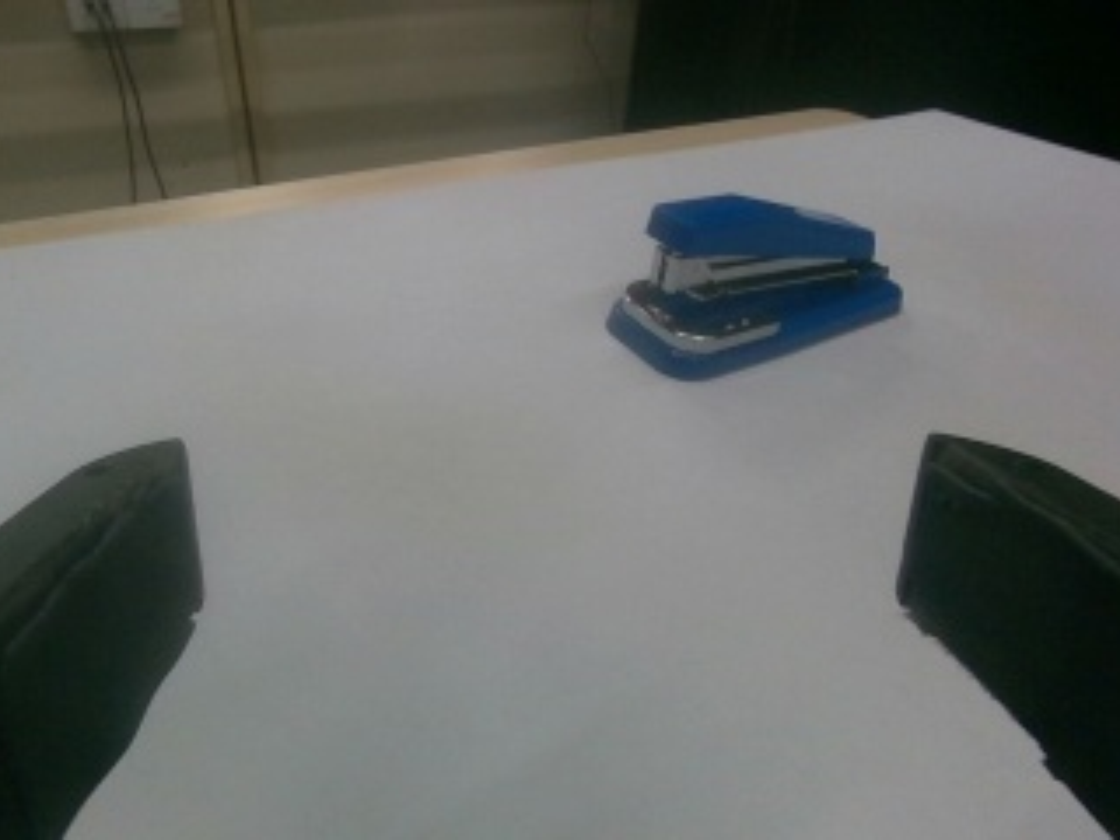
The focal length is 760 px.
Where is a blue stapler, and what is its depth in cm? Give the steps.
Location: (768, 281)
Endpoints: (609, 316), (865, 231)
Size in the image = √((865 − 609)² + (316 − 231)²) = 270 px
True size ≈ 11.6 cm
Depth = focal length × true size ÷ size in the image = 760 × 11.6 ÷ 270 = 32.7 cm
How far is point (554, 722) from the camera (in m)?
0.179
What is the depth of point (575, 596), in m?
0.209
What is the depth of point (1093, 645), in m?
0.067
